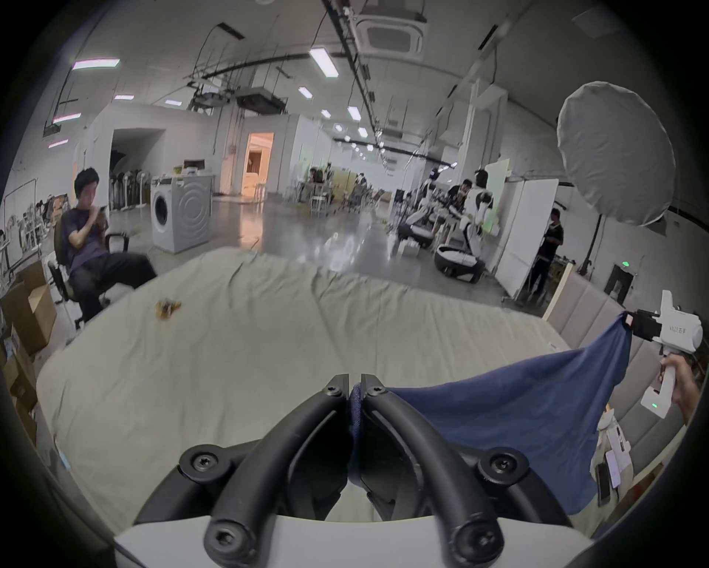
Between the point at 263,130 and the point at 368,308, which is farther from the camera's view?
the point at 263,130

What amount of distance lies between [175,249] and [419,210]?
152.65 inches

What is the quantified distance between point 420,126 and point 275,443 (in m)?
8.337

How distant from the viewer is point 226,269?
0.799 m

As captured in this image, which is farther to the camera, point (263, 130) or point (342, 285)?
point (263, 130)

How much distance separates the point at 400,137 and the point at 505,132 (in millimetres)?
3604

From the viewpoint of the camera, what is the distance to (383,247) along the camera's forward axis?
11.490ft

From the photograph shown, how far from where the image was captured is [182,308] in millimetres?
521

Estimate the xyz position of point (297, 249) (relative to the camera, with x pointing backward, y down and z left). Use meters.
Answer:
(-2.740, -0.478, 0.765)

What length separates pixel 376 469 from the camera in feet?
0.232

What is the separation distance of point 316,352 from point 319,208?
16.052ft

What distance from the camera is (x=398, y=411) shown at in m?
0.070

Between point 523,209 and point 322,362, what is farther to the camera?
point 523,209

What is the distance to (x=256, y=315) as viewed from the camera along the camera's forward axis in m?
0.589

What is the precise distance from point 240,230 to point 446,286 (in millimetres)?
3198

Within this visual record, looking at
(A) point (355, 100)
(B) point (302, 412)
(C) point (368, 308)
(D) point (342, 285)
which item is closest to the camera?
(B) point (302, 412)

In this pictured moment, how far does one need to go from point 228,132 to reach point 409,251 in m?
6.899

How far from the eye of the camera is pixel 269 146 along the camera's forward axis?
567.5cm

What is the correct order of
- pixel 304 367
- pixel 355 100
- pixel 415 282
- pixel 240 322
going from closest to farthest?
1. pixel 304 367
2. pixel 240 322
3. pixel 415 282
4. pixel 355 100

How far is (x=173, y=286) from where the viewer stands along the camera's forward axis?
60.2 cm

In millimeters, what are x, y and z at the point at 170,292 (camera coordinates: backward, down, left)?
(-570, 28, 664)

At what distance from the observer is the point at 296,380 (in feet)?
1.401

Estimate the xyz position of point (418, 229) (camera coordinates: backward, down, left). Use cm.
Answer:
(-377.9, -104.3, -121.5)
